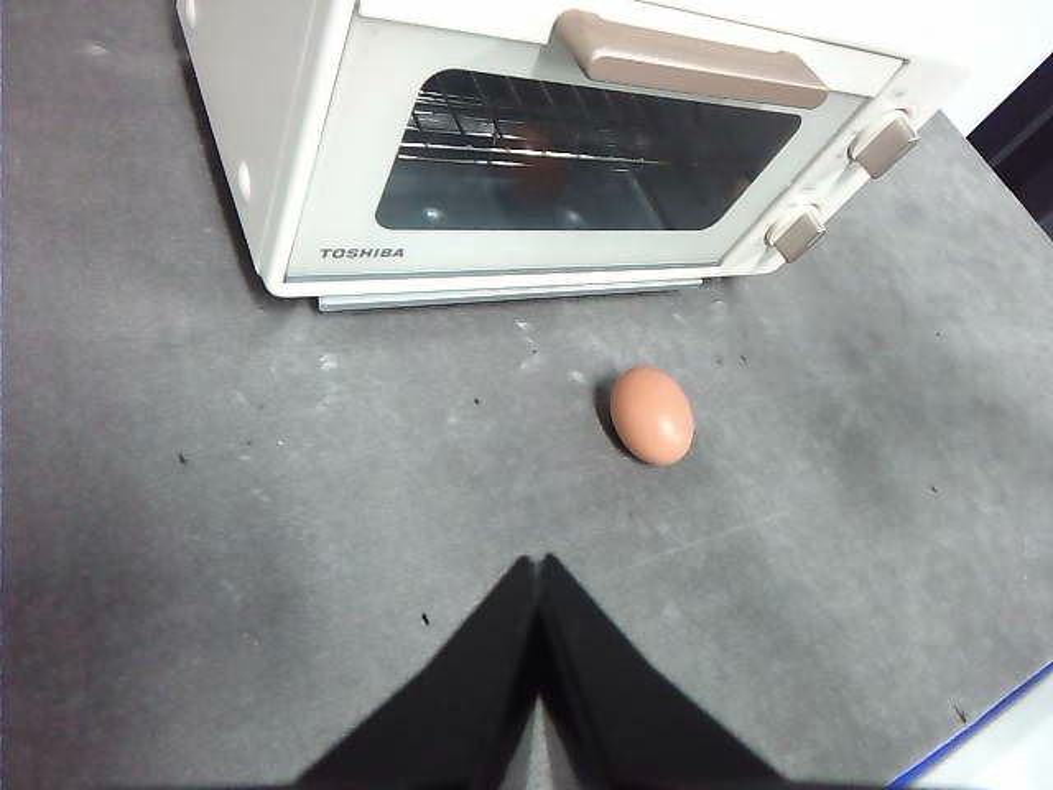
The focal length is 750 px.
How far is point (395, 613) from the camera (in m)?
0.323
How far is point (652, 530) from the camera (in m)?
0.408
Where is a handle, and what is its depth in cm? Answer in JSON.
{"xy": [619, 53], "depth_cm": 26.7}
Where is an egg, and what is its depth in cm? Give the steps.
Pixel: (652, 418)
Edge pixels: (652, 367), (652, 463)
Size in the image = 463 - 367 = 96 px
Real size: about 5.8 cm
Distance = focal length * real size / size in the image = 750 * 5.8 / 96 = 45.3 cm
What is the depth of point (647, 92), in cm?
33.2
